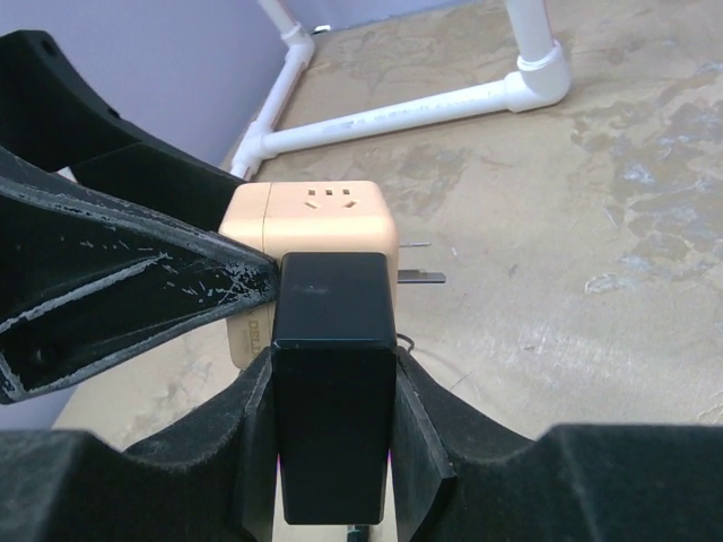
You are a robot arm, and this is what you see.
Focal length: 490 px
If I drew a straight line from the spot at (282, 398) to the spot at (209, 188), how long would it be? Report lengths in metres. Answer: Around 0.111 m.
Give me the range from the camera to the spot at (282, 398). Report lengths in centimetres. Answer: Around 11.8 cm.
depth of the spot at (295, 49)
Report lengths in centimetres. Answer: Around 68.6 cm.
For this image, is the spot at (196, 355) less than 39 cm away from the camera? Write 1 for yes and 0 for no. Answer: 0
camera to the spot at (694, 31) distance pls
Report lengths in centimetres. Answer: Around 39.0 cm.
